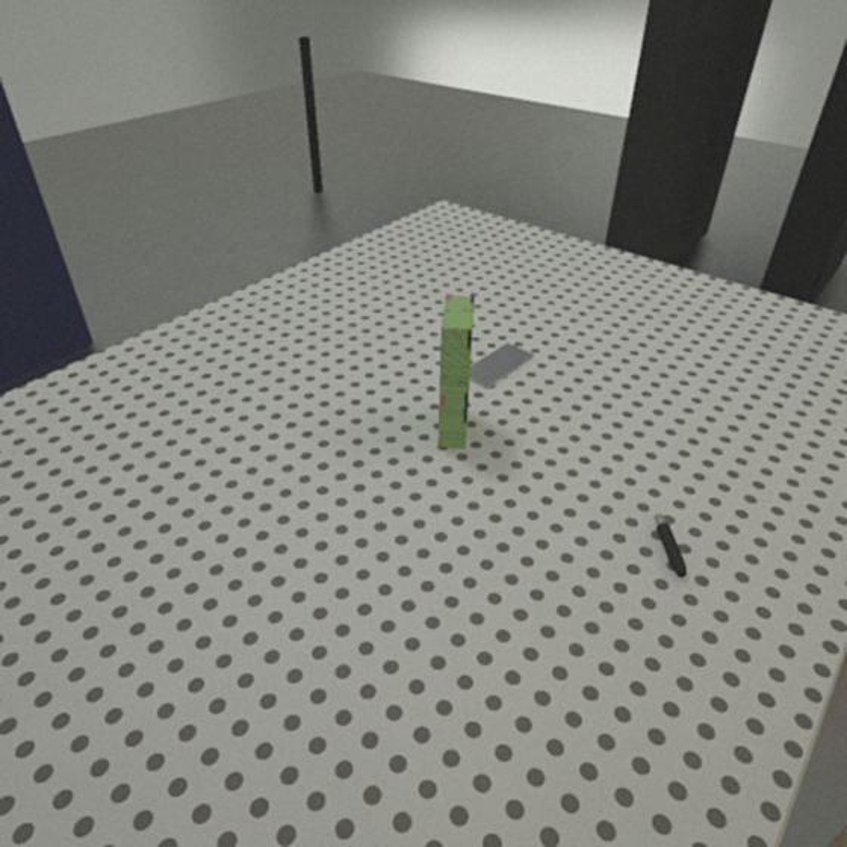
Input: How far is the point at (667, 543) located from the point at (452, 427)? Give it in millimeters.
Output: 168
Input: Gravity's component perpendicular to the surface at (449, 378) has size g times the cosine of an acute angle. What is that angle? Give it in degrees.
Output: 90
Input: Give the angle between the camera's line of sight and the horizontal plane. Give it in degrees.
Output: 38
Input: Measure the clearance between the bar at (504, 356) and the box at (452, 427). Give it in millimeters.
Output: 37
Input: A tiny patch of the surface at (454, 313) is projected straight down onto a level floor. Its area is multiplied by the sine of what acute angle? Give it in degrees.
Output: 90
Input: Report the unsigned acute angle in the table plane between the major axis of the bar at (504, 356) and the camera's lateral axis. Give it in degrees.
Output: 48
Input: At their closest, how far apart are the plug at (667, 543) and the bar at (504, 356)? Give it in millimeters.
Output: 182
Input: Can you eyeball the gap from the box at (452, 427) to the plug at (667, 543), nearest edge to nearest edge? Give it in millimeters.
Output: 143
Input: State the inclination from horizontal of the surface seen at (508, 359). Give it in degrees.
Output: 1
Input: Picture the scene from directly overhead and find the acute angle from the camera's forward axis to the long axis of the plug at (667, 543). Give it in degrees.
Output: 1
